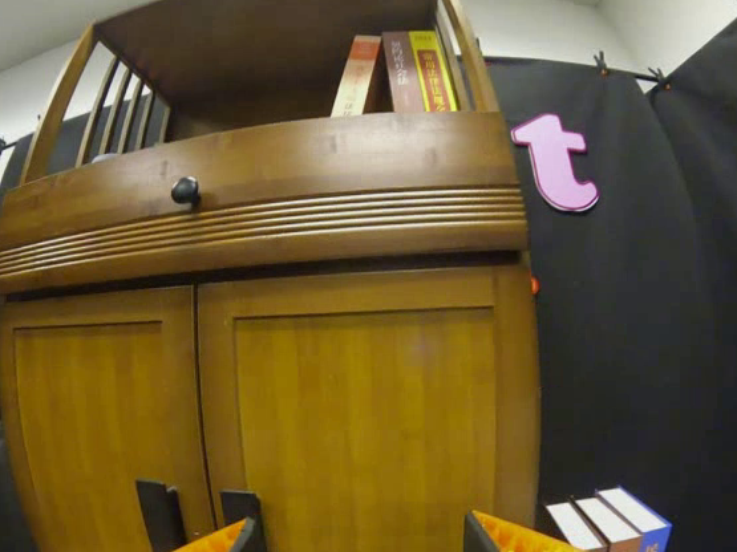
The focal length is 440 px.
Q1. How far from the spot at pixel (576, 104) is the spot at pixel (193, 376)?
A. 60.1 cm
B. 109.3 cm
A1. B

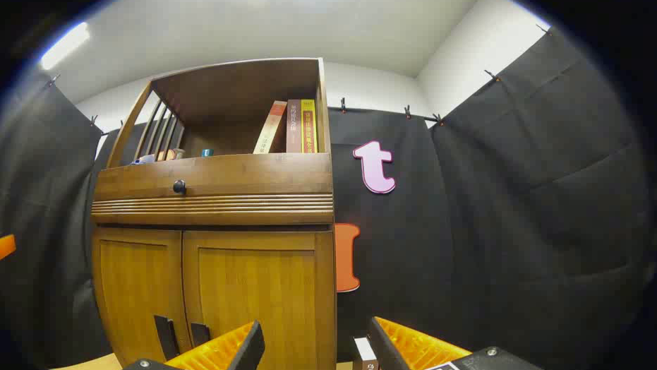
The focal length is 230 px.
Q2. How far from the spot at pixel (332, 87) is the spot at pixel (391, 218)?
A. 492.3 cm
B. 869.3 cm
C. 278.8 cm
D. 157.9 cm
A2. D

